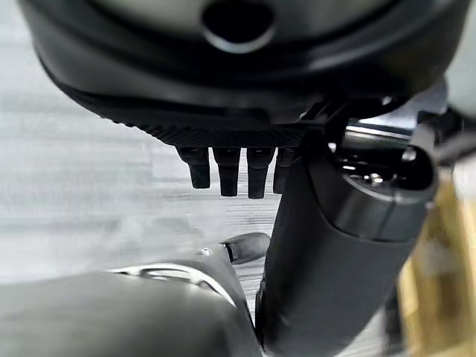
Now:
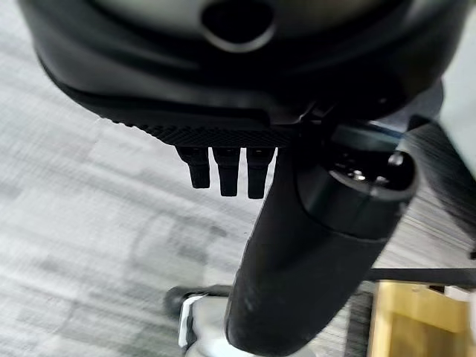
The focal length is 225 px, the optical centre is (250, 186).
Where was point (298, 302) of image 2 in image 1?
on the gripper
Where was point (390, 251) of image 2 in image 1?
hidden
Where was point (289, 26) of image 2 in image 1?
on the gripper
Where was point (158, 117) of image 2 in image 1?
on the gripper
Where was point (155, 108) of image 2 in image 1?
on the gripper
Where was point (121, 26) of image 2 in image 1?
on the gripper
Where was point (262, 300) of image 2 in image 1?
on the gripper
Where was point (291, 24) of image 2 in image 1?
on the gripper
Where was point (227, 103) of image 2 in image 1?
on the gripper
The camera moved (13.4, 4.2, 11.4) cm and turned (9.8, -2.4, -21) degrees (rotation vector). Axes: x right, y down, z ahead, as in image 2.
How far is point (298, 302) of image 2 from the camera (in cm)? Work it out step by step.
Same point in image 1: it moves with the camera, so can't triangulate
Depth ≈ 7.3 cm
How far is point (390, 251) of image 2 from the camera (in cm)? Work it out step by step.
Same point in image 1: hidden, so can't triangulate
Depth ≈ 64.1 cm
